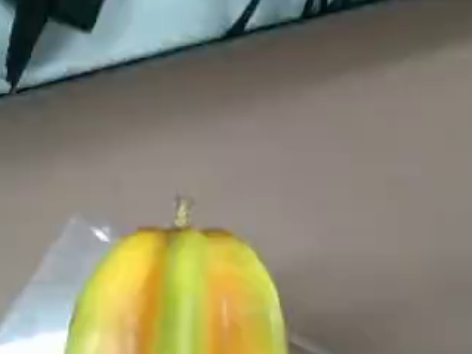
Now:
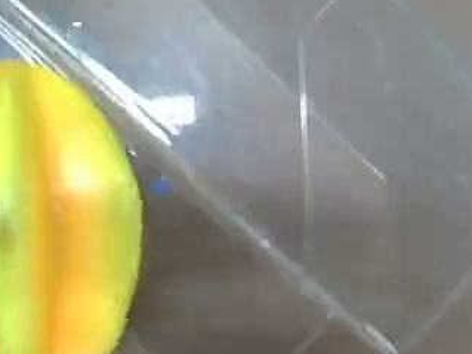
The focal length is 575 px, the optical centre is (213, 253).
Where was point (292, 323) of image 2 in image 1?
out of view
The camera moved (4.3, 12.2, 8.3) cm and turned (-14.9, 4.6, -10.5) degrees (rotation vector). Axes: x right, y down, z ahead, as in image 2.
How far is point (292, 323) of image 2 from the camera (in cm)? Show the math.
In image 1: out of view, so can't triangulate
Depth by eye ≈ 32.6 cm
